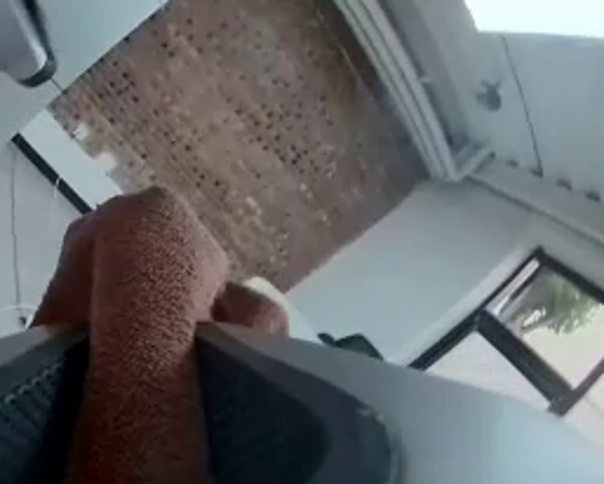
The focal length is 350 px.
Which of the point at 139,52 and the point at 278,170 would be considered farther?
the point at 278,170

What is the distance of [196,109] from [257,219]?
1.070 meters

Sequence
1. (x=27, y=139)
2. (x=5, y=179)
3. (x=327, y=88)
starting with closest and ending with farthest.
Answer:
(x=5, y=179) → (x=27, y=139) → (x=327, y=88)

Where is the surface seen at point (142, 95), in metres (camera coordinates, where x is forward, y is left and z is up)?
(2.152, 1.061, 1.014)

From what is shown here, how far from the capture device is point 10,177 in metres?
1.627

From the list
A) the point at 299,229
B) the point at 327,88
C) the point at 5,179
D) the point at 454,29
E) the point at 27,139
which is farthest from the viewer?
the point at 299,229

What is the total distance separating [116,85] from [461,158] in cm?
289.9

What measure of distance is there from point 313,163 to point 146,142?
137.0cm

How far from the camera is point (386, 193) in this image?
3.471 metres

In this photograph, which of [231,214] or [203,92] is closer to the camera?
[203,92]

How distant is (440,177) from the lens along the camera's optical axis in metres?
3.321

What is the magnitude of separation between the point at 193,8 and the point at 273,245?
80.90 inches

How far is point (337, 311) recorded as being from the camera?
3.181 metres

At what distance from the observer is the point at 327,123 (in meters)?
2.876

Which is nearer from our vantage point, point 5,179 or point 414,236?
point 5,179

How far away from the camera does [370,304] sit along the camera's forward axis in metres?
3.086

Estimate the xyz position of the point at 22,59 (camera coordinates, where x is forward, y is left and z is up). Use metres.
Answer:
(0.125, 0.137, 0.091)

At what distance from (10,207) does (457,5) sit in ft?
9.996

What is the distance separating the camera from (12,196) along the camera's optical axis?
5.189 ft

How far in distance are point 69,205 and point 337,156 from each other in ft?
7.202

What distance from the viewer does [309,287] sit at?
3476mm

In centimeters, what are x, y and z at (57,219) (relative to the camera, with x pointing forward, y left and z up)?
(194.6, 154.9, 8.0)

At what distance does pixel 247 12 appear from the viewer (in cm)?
220.6
